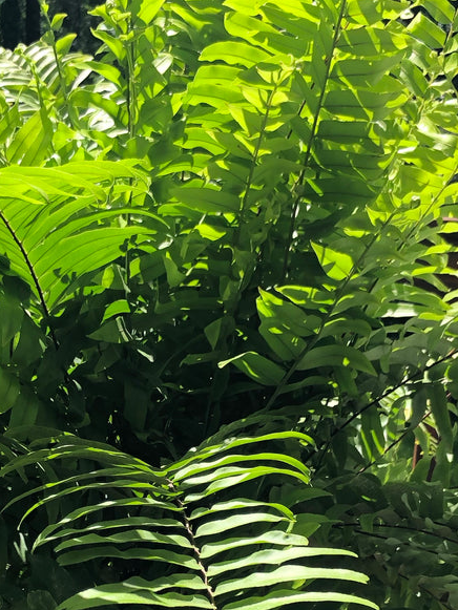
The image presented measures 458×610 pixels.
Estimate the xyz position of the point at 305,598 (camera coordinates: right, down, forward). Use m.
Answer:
(0.03, 0.12, 0.46)

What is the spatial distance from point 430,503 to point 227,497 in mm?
143

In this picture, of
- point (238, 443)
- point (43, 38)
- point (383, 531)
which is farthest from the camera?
point (43, 38)

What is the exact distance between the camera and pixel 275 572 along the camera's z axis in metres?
0.50

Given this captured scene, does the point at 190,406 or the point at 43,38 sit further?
the point at 43,38

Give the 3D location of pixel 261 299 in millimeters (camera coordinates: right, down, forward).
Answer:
(20, -2, 699)

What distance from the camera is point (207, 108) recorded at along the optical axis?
80 cm

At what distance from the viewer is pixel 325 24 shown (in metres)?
0.69

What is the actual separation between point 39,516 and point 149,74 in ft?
1.03

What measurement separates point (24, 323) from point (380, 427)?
0.96ft

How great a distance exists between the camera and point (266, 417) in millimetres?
717

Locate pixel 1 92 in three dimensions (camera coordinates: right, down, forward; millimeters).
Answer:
(-184, -169, 911)

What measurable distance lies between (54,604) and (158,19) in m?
0.45

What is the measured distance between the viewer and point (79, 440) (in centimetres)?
62

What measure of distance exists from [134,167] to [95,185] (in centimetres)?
7

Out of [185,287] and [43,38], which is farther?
[43,38]

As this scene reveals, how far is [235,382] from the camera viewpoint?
0.81 metres

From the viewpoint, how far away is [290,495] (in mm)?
630

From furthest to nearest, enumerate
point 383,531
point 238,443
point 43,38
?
point 43,38, point 383,531, point 238,443

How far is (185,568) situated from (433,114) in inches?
14.4

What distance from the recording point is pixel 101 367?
2.42 feet

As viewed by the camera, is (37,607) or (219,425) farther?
(219,425)

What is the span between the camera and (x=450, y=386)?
82cm
